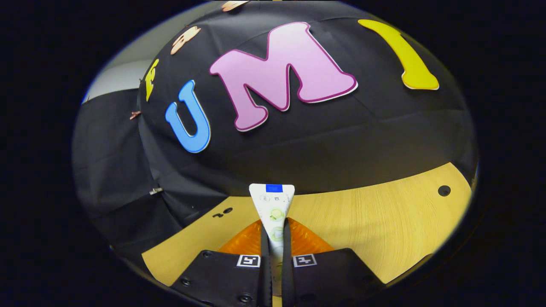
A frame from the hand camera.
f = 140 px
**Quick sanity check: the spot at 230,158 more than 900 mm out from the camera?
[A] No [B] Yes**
[A]

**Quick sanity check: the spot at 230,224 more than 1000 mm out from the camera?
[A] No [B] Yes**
[A]

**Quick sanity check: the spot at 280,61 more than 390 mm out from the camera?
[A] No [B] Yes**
[A]

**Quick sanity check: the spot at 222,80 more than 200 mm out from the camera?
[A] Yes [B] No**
[A]

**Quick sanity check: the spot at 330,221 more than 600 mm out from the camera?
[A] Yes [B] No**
[B]

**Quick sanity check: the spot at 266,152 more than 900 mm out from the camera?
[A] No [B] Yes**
[A]

